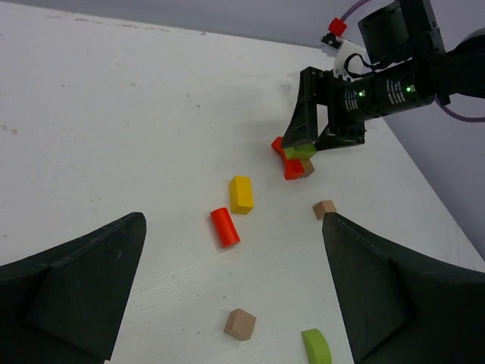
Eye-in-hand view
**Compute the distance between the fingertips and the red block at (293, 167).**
38.1 centimetres

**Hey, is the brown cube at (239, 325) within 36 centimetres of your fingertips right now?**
yes

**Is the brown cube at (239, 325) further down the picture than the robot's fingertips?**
yes

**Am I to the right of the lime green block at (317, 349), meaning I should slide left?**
no

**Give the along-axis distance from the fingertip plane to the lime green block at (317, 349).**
0.9 centimetres

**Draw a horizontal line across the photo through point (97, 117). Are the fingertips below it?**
yes

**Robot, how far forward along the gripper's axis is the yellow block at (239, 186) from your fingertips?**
21.0 centimetres

